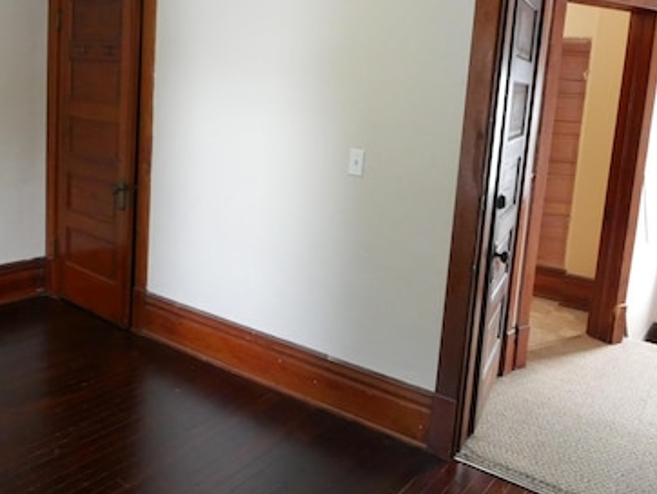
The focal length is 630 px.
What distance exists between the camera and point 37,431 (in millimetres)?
2591

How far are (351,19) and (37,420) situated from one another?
2189 mm

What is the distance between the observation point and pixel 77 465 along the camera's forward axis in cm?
241

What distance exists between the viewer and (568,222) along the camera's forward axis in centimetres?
509

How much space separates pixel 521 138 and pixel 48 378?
2.57m

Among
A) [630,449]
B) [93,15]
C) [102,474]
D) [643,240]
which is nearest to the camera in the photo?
[102,474]

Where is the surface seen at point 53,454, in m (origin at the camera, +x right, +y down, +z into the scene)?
(-1.08, 0.81, 2.45)

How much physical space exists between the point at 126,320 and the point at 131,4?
6.02 ft

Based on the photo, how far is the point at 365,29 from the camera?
2.62m

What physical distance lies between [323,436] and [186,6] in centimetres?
221

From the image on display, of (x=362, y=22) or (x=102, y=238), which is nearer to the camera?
(x=362, y=22)

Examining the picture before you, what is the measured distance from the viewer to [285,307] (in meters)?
3.10

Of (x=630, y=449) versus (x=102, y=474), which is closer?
(x=102, y=474)

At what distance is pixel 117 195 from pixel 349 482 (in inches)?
81.3

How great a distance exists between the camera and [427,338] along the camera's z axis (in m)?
2.74

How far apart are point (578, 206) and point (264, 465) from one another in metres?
3.50

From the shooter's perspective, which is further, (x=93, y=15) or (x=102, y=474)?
(x=93, y=15)

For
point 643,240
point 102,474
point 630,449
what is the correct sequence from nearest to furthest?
point 102,474, point 630,449, point 643,240

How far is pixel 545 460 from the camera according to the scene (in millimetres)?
2826

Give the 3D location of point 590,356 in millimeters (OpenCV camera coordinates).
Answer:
(1518, 624, 3987)

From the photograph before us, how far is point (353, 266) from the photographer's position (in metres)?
2.86

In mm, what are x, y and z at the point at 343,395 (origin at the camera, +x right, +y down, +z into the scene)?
(59, 660, 2969)

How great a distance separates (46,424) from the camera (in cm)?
265
